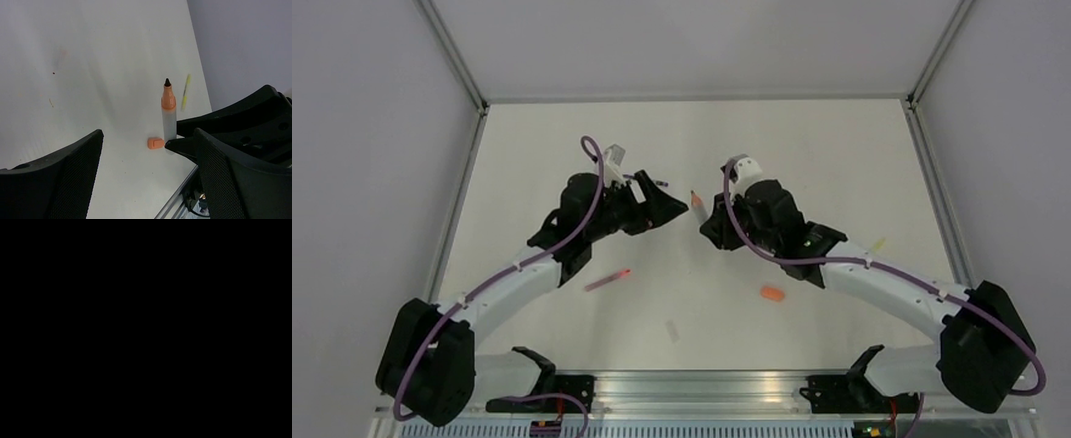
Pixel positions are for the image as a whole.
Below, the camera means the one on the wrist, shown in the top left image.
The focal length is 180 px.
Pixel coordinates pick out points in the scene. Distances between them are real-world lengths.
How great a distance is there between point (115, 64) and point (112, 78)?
32 mm

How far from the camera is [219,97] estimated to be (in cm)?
74.9

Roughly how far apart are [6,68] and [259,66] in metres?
0.713

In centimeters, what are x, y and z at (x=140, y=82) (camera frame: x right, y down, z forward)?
(-2.0, -6.3, 40.9)

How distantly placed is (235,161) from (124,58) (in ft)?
1.112

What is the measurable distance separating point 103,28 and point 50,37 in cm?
11.3

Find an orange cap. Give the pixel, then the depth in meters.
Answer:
(155,144), 0.403 meters

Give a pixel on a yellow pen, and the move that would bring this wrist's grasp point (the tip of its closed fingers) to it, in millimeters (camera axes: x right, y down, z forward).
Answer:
(185, 92), offset (120, -74, 418)

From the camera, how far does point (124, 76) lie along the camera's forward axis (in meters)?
0.374

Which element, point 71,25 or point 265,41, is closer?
point 71,25

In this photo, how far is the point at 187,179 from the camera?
51.8cm

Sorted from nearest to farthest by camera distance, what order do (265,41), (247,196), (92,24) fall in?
(247,196) → (92,24) → (265,41)

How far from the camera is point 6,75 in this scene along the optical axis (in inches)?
8.74

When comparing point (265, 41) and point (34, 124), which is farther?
point (265, 41)

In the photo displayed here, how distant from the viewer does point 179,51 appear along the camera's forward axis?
567 millimetres

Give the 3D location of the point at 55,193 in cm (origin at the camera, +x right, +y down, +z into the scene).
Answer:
(-3.9, 3.5, 7.4)

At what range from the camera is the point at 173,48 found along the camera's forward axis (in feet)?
1.775

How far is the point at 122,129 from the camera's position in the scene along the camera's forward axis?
0.355 metres

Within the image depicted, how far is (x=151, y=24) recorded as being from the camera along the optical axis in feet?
1.544
